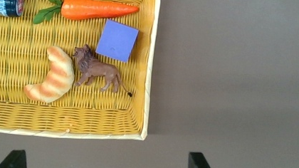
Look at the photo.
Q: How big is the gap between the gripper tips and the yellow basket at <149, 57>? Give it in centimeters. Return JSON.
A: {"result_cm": 33.3}
